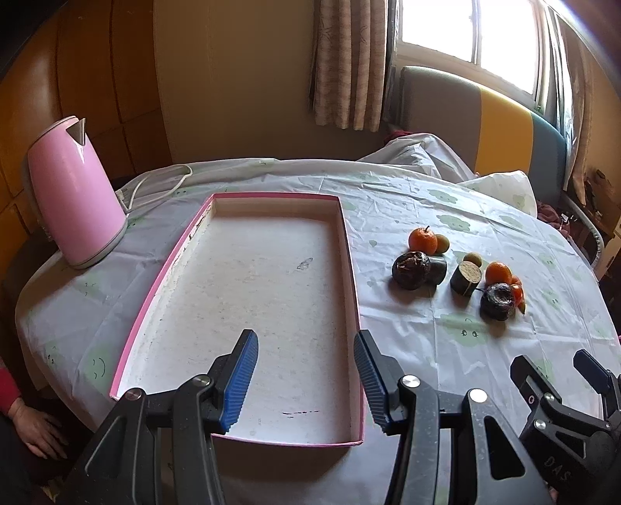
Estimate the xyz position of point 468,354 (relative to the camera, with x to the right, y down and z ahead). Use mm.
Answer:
(158, 81, 182)

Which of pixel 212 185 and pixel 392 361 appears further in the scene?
pixel 212 185

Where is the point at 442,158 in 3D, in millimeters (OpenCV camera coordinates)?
(478, -392, 664)

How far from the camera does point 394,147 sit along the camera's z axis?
26.96 inches

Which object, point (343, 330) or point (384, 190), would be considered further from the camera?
point (384, 190)

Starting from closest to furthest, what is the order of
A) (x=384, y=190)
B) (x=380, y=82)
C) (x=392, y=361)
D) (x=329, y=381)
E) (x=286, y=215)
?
(x=392, y=361) → (x=329, y=381) → (x=286, y=215) → (x=384, y=190) → (x=380, y=82)

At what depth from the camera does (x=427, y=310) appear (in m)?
0.22

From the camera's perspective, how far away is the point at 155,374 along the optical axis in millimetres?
162

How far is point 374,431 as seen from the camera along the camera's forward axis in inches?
5.58

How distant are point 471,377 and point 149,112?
181.0 cm

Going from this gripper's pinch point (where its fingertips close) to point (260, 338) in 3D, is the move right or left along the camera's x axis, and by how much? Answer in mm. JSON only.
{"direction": "left", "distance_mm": 38}

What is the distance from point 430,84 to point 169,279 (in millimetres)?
1154

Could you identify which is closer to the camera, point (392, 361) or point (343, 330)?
point (392, 361)

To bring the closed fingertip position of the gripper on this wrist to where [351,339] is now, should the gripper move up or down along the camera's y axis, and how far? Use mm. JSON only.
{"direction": "down", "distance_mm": 22}

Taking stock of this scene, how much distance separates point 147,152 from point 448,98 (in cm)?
169.4

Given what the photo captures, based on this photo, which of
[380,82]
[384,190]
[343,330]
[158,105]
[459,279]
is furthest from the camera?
[158,105]

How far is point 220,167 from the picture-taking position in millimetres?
459

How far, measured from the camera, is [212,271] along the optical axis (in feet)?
0.82

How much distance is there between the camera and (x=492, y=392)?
0.15m

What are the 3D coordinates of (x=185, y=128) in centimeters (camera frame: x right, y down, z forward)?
(-79.9, -95.1, 123.4)

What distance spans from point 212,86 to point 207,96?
7.2 cm

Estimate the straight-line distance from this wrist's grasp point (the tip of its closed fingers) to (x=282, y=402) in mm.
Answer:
71

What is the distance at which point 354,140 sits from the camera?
1079 millimetres

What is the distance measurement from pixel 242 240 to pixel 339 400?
0.21 m

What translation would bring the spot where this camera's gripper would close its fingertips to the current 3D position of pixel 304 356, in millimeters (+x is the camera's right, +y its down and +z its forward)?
(-1, 35, 56)

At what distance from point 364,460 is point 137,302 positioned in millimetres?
268

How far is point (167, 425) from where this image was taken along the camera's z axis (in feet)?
0.20
